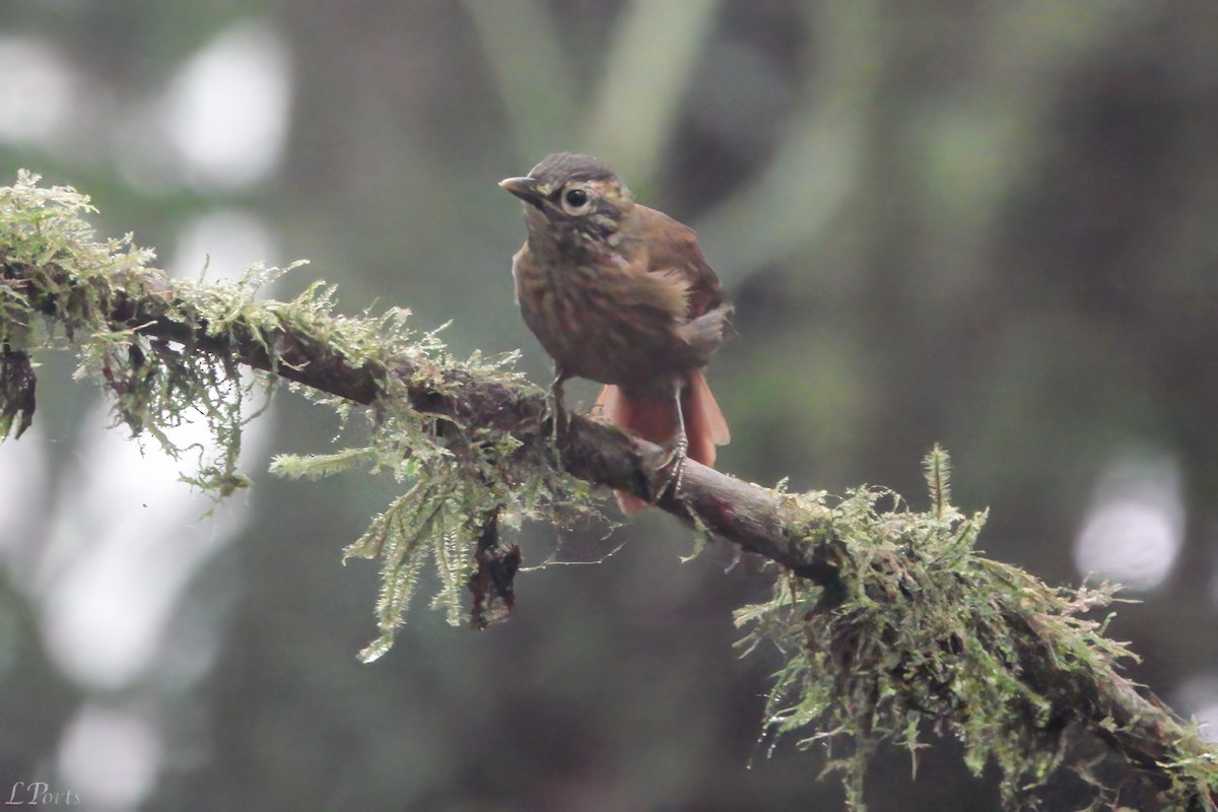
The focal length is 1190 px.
Any idea how wide the bird at x=621, y=306 is?
1. 3 centimeters
2. 1 centimeter
3. 6 centimeters
Answer: 3
